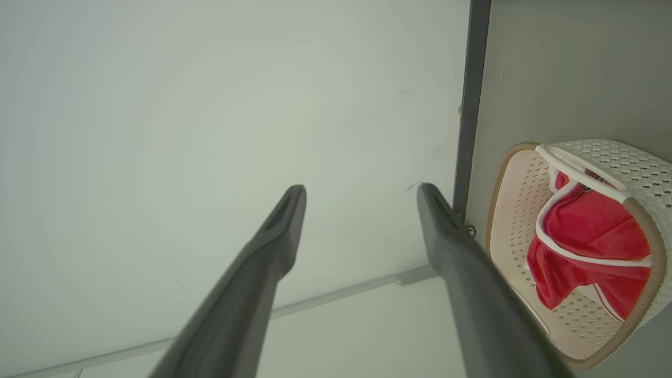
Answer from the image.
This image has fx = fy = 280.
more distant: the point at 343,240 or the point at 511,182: the point at 343,240
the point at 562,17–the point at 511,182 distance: 27 centimeters
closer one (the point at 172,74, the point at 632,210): the point at 632,210
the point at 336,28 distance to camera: 50 centimeters
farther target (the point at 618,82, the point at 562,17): the point at 562,17
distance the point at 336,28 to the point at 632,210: 49 centimeters
